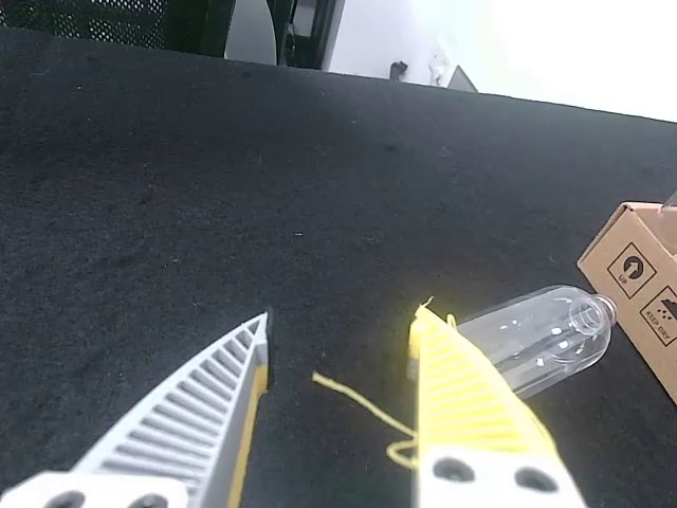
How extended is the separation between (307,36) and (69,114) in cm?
168.1

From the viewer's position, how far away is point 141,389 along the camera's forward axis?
0.19m

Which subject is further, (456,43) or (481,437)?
(456,43)

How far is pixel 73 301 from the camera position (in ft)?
0.69

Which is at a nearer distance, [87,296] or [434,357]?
[434,357]

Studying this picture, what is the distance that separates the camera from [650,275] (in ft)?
0.84

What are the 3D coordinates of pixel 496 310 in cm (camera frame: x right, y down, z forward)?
(8.9, 3.2, 24.9)

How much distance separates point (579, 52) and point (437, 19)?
68.5 cm

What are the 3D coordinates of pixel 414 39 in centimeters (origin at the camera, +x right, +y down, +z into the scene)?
(31.0, -73.1, 168.7)

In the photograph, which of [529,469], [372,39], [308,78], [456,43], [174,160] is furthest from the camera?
[372,39]

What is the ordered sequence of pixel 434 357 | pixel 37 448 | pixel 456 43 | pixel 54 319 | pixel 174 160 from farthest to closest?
pixel 456 43 > pixel 174 160 > pixel 54 319 > pixel 37 448 > pixel 434 357

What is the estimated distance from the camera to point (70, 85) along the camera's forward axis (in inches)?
12.50

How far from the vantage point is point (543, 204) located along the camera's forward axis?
1.140 feet

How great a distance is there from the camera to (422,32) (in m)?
1.65

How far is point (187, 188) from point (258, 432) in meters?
0.15

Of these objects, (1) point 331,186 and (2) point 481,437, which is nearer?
(2) point 481,437

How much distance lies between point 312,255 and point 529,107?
31.1 cm

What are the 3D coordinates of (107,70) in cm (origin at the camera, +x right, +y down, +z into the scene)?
(-15.4, -12.5, 33.9)

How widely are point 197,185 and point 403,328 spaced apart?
0.467ft

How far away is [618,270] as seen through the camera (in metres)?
0.28

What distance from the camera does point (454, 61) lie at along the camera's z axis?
1.43 metres

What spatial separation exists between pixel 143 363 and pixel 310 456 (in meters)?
0.08

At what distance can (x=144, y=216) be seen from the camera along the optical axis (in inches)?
9.98
